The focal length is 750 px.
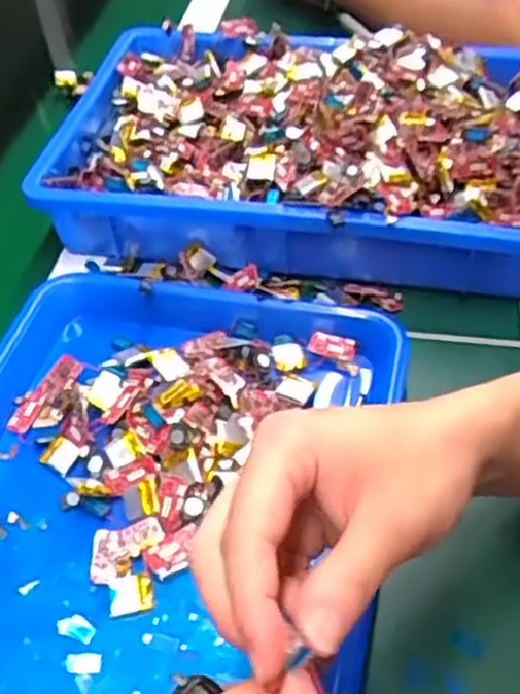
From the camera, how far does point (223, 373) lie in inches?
17.37

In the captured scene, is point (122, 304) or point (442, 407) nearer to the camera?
point (442, 407)

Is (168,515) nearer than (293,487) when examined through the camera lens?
No

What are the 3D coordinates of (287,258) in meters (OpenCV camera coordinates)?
(0.020, -0.063, 0.545)

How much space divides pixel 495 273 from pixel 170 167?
25.2 cm

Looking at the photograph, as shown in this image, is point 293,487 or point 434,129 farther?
point 434,129

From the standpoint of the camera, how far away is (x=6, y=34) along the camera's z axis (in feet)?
4.335

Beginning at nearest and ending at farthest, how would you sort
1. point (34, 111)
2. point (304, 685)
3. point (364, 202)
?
1. point (304, 685)
2. point (364, 202)
3. point (34, 111)

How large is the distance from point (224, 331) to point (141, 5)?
792 millimetres

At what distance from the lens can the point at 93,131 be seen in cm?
62.6

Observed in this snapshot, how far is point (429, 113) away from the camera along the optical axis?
0.522m

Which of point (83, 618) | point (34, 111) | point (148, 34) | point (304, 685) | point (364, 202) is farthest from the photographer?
point (34, 111)

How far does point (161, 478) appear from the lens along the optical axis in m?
0.406

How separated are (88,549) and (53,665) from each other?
0.063 meters

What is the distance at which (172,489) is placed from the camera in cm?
40.4

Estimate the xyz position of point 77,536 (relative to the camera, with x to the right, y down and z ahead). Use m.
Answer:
(-0.098, 0.103, 0.403)

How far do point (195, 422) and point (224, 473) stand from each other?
0.111 ft

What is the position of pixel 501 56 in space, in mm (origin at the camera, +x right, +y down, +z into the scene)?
(192, -230, 611)

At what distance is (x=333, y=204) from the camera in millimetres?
491

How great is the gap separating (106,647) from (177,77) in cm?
45.7

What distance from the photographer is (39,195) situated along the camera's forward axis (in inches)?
20.63

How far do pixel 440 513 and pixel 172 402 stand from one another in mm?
207

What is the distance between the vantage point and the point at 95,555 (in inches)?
15.30
